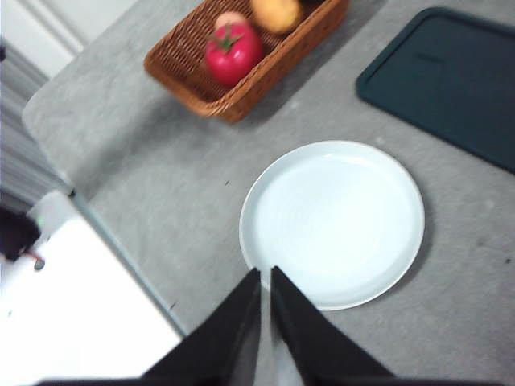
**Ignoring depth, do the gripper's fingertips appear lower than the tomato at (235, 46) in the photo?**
Yes.

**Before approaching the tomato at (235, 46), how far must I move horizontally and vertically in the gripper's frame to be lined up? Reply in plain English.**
The in-plane displacement from the gripper axis to the tomato at (235, 46) amounts to 3.7cm to the left and 7.8cm up.

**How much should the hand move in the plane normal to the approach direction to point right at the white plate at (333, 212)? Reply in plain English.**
To line the gripper up with the white plate at (333, 212) in its own frame, it should move 7.4cm to the right and 8.8cm down.

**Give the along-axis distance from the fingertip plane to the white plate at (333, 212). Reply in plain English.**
Moving straight along its axis, the tool tip reaches the level of the white plate at (333, 212) after 24.7cm.

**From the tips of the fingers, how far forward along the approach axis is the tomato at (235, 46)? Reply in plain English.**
The tomato at (235, 46) lies ahead of the gripper tips, along the gripper axis, by 40.6cm.

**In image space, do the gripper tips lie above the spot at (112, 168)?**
No.

